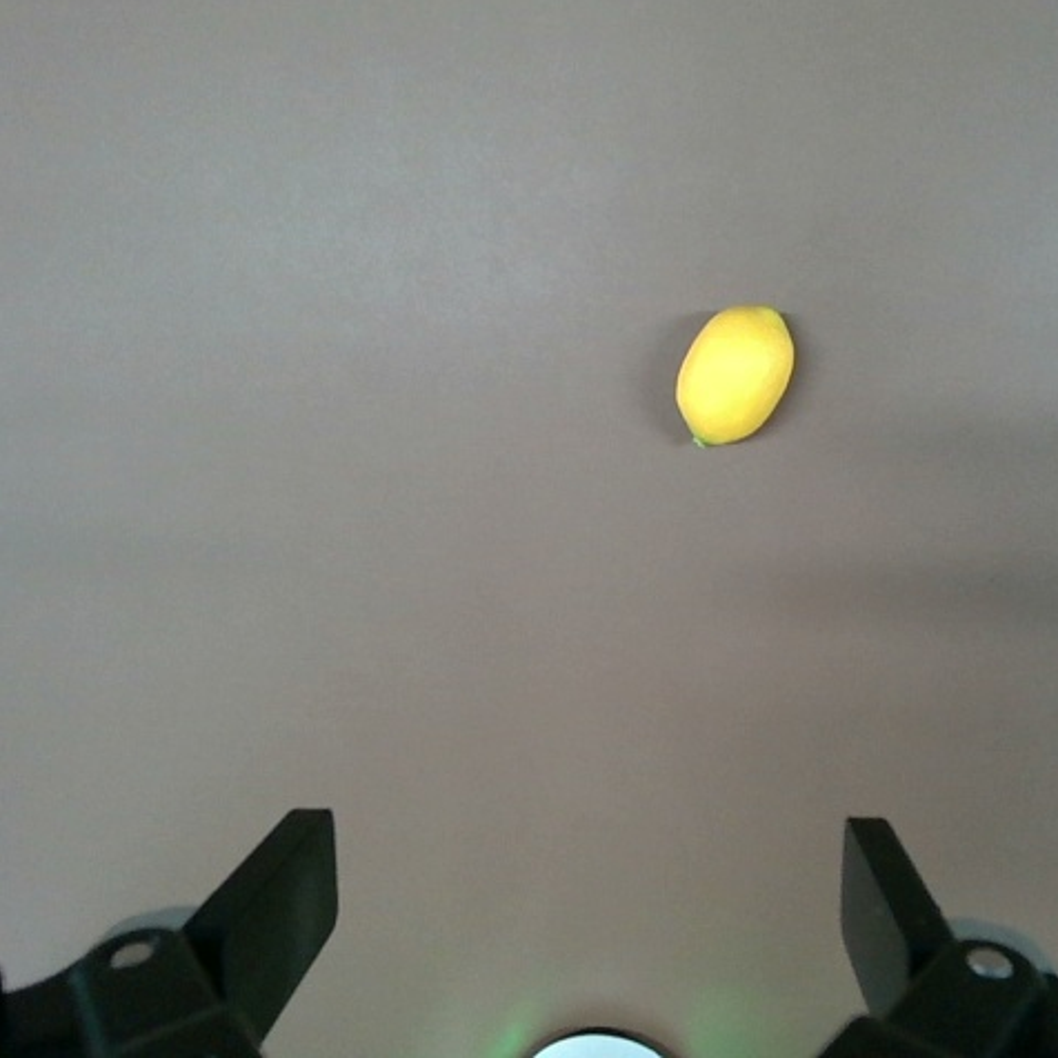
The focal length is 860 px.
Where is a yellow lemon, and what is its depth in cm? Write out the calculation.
Pixel: (734, 374)
Edges: (734, 307), (734, 441)
Size in pixels = 441 - 307 = 134 px
True size: about 7.9 cm
Distance from the camera = focal length * true size / size in pixels = 860 * 7.9 / 134 = 50.7 cm
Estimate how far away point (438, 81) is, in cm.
53.0
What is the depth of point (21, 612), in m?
0.64
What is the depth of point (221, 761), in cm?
65.8
